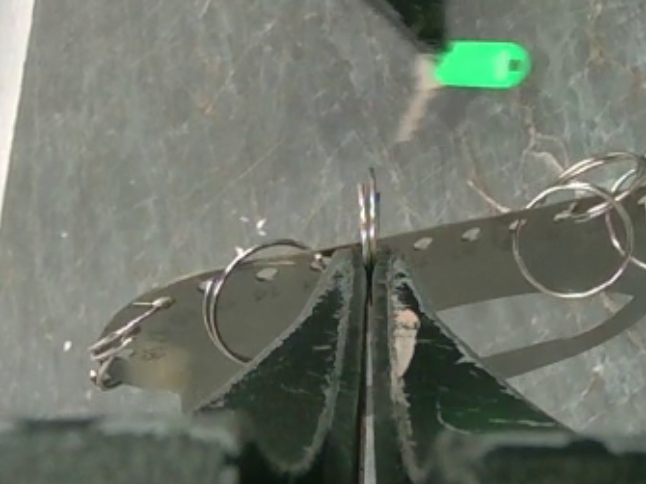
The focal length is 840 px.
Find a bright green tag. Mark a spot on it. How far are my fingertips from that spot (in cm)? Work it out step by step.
Where the fingertips would meet: at (370, 269), depth: about 14.9 cm
Bright green tag: at (484, 64), depth: about 38.9 cm
Forward = object depth - fingertip depth = 38.9 - 14.9 = 24.0 cm
Right of the fingertips: about 5.0 cm
Down from the fingertips: about -6.5 cm
Distance = sqrt(forward^2 + right^2 + down^2) = sqrt(24.0^2 + 5.0^2 + (-6.5)^2) = 25.4 cm
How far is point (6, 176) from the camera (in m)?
0.799
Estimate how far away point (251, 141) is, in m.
0.562
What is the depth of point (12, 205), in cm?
77.7
